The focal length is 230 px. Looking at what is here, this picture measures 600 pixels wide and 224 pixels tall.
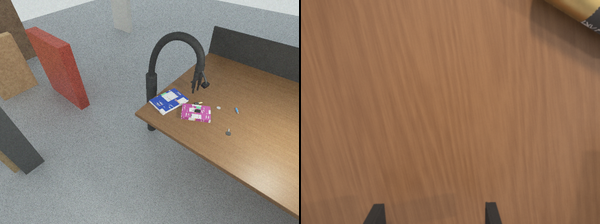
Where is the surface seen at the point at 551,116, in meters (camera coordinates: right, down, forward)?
(0.048, 0.002, 0.107)

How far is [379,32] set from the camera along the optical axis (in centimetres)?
9.9

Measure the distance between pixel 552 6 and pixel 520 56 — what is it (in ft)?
0.080

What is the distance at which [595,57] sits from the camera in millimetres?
101

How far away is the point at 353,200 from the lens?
115mm

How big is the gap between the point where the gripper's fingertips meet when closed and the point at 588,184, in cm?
7.8

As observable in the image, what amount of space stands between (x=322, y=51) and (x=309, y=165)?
56 mm

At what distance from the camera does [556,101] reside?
0.345 feet

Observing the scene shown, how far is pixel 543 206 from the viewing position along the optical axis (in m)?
0.116

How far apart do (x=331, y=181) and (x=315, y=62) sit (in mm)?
58

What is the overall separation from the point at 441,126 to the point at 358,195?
56 mm

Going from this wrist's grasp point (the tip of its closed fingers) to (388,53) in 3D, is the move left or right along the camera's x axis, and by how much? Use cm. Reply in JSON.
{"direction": "left", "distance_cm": 2.1}

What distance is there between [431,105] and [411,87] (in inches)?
0.48

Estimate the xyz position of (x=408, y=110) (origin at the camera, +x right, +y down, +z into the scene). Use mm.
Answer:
(-20, -1, 106)

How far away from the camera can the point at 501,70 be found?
10.2cm

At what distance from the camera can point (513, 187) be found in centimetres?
11.4

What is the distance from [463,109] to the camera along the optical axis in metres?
0.106

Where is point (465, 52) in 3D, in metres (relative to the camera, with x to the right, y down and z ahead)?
(0.007, -0.026, 0.101)

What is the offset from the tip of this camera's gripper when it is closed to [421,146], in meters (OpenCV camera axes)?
(-0.007, -0.030, 0.006)

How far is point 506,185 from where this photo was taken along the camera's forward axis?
0.114 metres

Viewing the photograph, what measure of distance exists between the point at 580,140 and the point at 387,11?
10.6cm
